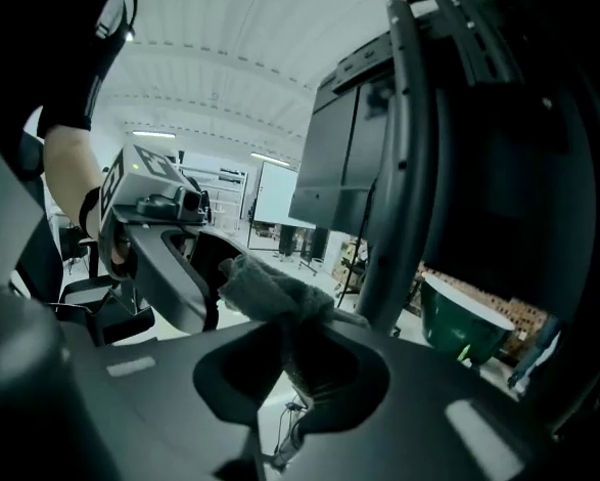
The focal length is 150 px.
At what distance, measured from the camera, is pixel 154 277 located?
2.56 inches

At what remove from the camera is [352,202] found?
0.34m

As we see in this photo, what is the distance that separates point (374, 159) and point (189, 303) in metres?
0.39

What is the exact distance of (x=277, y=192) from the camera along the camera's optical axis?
2314 mm

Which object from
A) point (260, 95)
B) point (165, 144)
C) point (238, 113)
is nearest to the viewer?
point (260, 95)

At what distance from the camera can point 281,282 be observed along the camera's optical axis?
0.333 ft

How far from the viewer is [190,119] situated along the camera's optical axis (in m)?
2.64

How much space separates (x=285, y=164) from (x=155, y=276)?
16.707ft

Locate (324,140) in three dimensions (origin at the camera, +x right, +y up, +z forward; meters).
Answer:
(0.083, 0.333, 0.458)

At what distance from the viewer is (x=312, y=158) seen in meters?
0.51

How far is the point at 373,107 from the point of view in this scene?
29.5cm

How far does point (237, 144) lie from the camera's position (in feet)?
13.20

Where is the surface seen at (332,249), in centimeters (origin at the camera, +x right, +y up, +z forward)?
(66.5, -17.8, 309.6)

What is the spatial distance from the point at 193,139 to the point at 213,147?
62.6 centimetres

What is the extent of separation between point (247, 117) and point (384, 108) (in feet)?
11.89

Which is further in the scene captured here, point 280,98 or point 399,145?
point 280,98

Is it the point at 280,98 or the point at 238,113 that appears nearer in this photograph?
the point at 280,98
